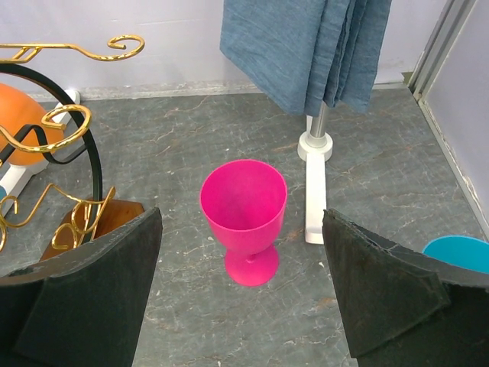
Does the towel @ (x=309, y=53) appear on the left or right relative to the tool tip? right
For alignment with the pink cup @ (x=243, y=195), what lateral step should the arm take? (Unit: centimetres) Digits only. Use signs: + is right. 0.1
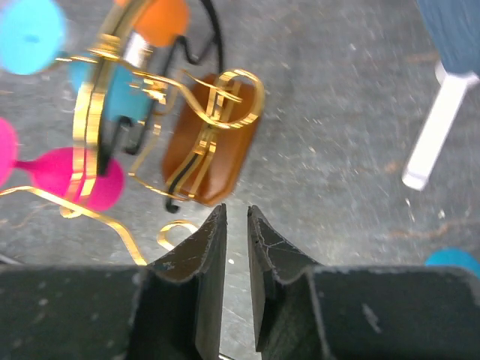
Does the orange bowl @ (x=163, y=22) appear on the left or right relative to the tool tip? left
